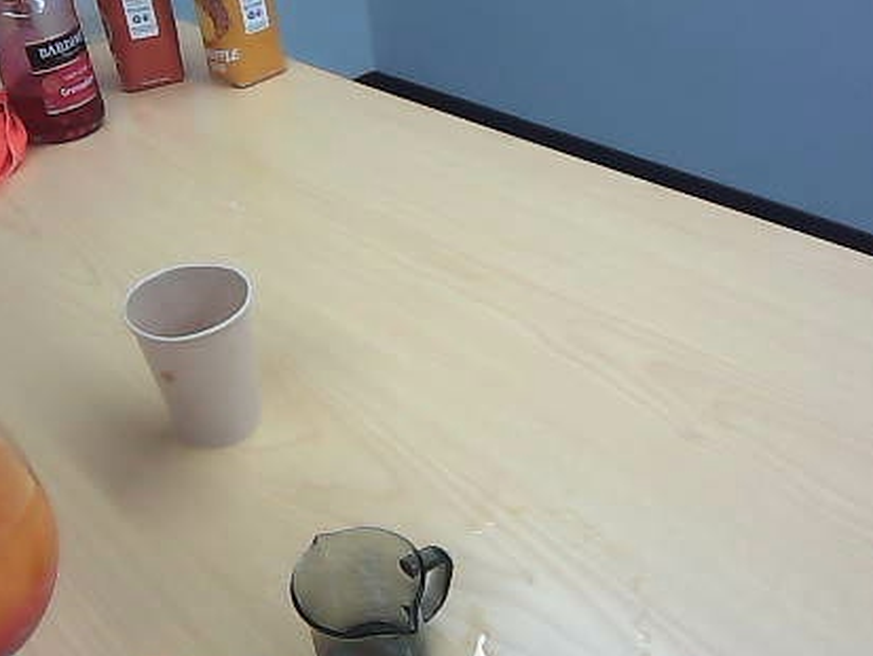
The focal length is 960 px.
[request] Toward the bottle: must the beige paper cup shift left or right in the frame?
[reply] left
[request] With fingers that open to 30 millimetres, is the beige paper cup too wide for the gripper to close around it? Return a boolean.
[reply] true
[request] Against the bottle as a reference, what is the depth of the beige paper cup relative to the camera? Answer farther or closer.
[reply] closer
